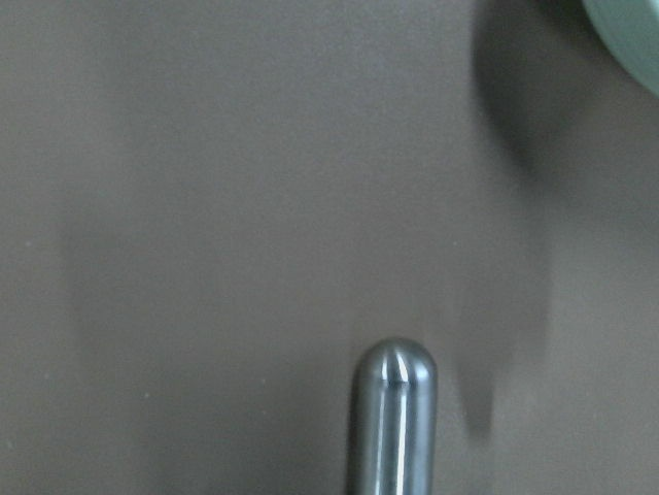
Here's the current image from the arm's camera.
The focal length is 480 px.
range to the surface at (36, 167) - 6 in
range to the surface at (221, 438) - 7 in
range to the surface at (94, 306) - 6 in
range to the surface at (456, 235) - 6 in
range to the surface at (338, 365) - 6 in
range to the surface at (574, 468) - 7 in
